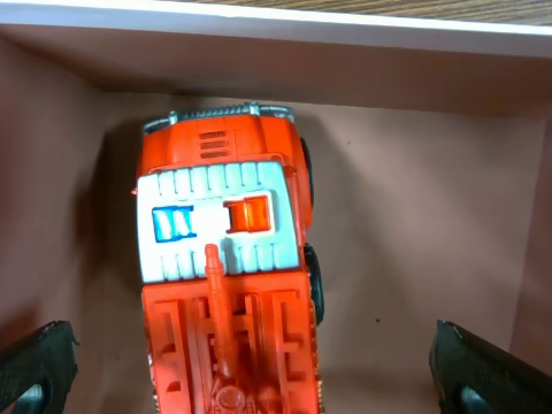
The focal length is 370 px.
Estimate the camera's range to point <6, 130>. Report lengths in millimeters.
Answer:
It's 97 millimeters away.
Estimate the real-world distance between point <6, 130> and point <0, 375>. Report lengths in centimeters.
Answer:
Best guess: 6.5 centimeters.
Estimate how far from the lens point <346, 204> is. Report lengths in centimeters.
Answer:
About 16.5 centimeters from the camera.
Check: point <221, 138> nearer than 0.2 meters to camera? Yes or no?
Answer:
yes
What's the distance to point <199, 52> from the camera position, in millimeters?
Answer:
About 99 millimeters.
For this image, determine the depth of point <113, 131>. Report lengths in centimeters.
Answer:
Its depth is about 15.3 centimeters.
